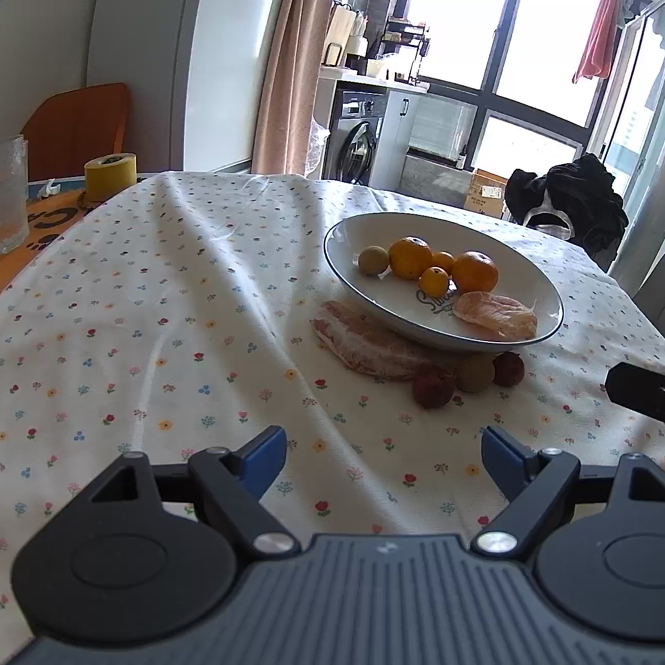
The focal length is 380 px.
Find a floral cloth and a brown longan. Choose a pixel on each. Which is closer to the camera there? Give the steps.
Floral cloth: at (184, 307), depth ≈ 25.3 cm
Brown longan: at (373, 259), depth ≈ 31.8 cm
Comparison: 25.3 < 31.8
Closer: floral cloth
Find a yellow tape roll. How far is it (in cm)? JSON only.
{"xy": [109, 174], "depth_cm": 37.1}
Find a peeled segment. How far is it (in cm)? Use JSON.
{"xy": [496, 315], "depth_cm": 28.1}
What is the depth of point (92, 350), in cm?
19.9
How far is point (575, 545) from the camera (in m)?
0.054
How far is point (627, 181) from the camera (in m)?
1.301
